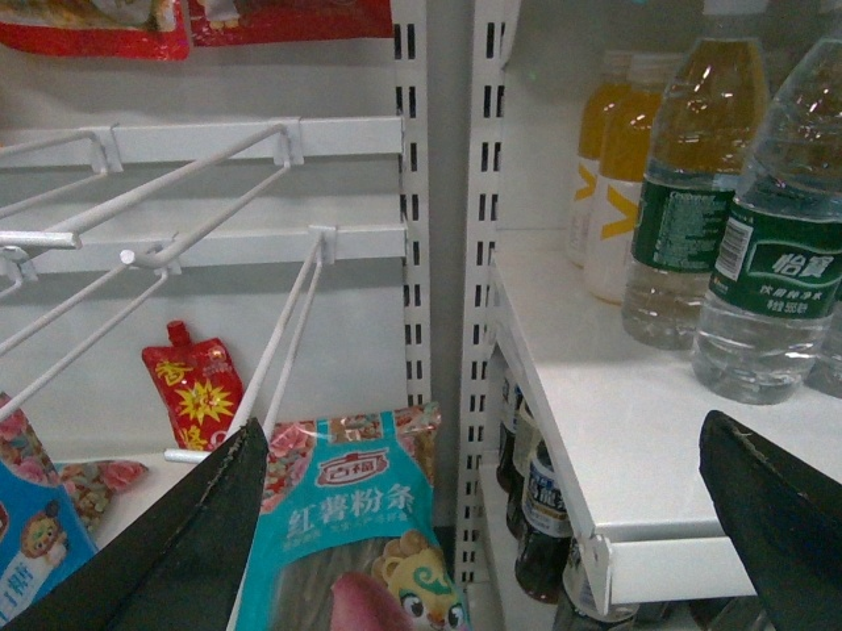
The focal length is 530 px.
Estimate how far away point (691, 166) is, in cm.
31.0
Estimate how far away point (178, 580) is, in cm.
7.1
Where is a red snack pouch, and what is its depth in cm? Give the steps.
Pixel: (194, 375)
Endpoints: (162, 398), (234, 368)
Apparent size = sqrt((234 - 162)^2 + (398 - 368)^2) = 78 px
True size ≈ 8.2 cm
Depth = focal length * true size / apparent size = 530 * 8.2 / 78 = 55.7 cm
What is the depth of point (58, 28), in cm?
37.9
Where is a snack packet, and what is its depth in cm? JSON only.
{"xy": [45, 542], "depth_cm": 35.4}
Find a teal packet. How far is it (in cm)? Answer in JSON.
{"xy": [346, 552], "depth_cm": 45.4}
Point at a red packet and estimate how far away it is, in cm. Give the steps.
Pixel: (220, 23)
Endpoints: (191, 23), (391, 23)
Apparent size = 391 - 191 = 200 px
True size ≈ 14.7 cm
Depth = focal length * true size / apparent size = 530 * 14.7 / 200 = 39.0 cm
